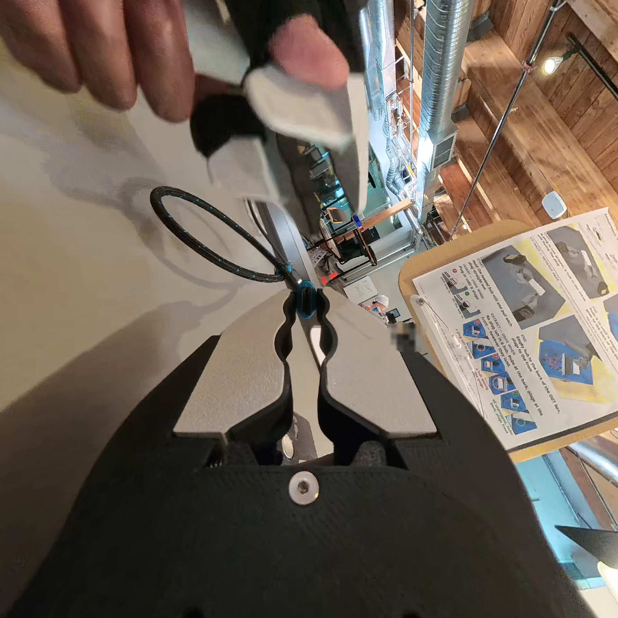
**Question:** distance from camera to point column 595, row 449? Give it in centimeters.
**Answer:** That's 331.4 centimeters.

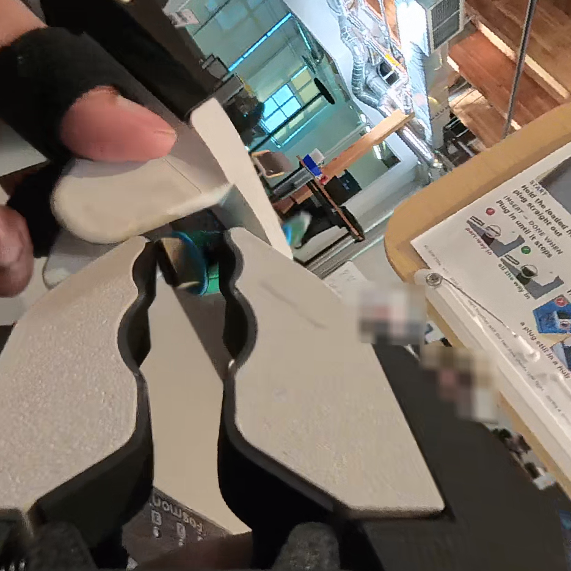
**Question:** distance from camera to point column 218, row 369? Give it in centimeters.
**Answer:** That's 36.1 centimeters.

